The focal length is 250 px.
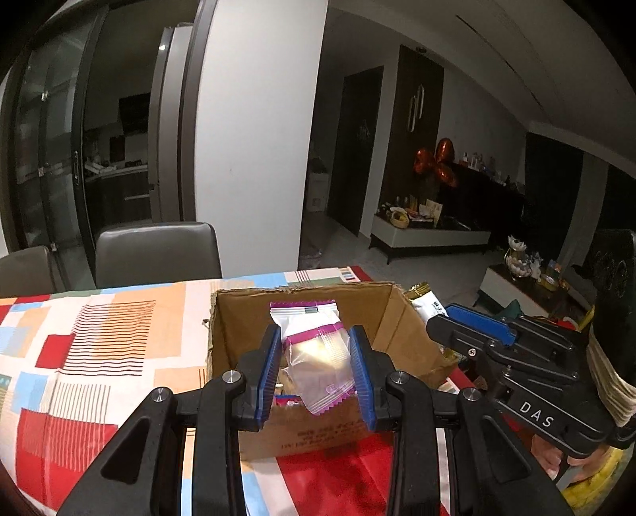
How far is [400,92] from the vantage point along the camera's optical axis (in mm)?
1854

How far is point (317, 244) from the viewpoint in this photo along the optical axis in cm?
259.7

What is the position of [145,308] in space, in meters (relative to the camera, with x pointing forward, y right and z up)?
(0.416, -0.354, -0.081)

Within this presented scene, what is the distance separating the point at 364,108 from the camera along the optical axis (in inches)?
95.52

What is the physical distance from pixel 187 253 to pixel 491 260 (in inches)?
146.75

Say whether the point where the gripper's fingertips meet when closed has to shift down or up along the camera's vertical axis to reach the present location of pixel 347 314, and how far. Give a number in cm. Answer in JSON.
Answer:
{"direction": "down", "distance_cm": 2.6}

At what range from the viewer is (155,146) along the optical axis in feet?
3.52

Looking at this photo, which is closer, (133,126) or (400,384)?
(400,384)

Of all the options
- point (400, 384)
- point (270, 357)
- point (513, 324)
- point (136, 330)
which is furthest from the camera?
point (136, 330)

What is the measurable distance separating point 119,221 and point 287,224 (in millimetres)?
2729

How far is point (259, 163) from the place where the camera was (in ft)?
3.78

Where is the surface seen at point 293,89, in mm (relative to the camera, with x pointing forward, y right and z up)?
(993, -112, 918)

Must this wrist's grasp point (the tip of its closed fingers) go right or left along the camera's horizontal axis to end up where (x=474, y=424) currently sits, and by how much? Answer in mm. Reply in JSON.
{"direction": "right", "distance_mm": 48}

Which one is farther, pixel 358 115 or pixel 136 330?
pixel 358 115

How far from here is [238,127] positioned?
1010 mm

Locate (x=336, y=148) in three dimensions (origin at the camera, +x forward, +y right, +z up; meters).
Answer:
(3.165, 0.303, 1.723)

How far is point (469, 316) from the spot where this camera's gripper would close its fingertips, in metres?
0.11

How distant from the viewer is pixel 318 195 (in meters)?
3.47

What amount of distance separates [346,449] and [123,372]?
35.3 cm

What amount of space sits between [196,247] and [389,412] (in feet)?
1.98

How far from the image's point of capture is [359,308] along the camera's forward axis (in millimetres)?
322

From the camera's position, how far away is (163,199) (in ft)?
3.99

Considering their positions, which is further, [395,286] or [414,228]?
[414,228]

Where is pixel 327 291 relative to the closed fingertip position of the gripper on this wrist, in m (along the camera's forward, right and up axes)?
(0.164, 0.015, 0.009)

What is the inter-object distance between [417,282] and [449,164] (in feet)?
4.81

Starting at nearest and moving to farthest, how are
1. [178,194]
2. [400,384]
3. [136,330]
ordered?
[400,384], [136,330], [178,194]

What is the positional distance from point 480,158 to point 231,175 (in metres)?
3.23
